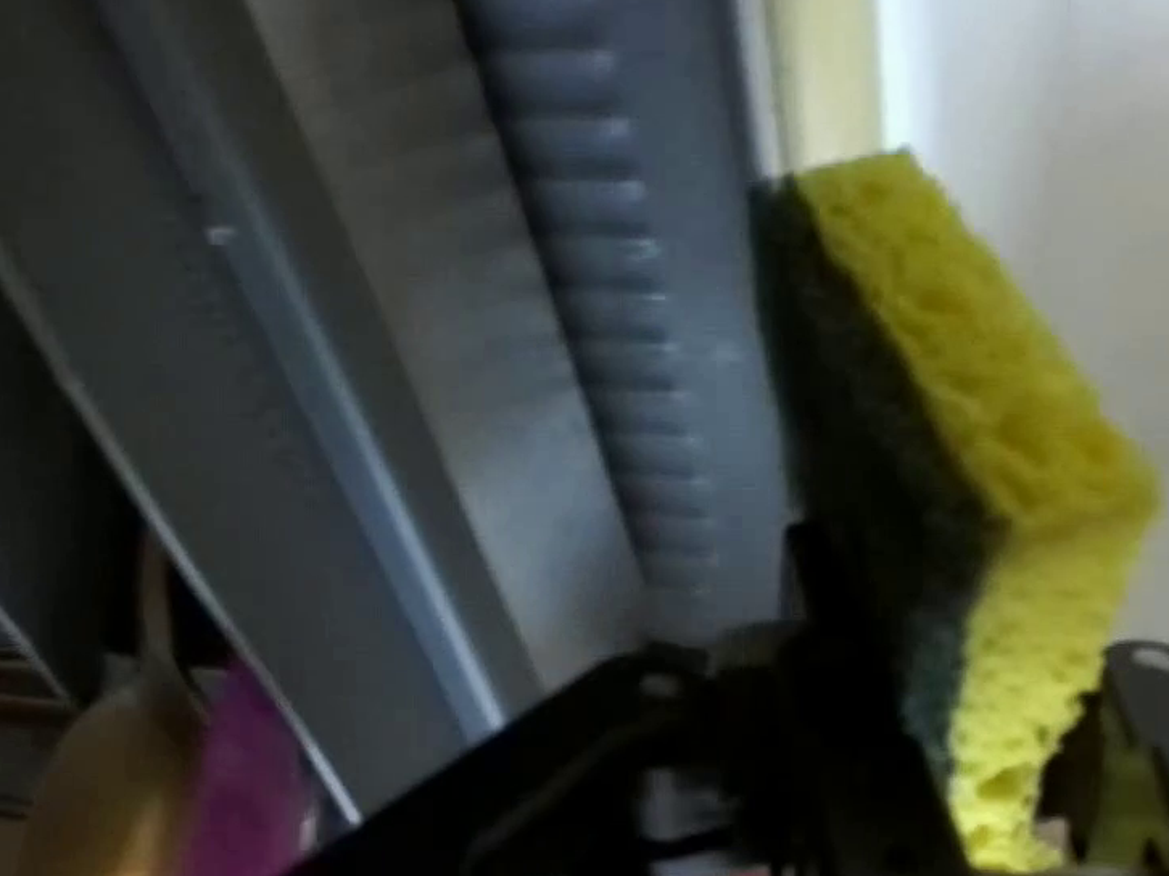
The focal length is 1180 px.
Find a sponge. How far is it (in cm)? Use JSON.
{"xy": [971, 474], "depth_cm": 9.3}
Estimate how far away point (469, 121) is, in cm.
21.4
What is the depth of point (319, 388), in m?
0.178
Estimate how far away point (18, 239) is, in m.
0.131
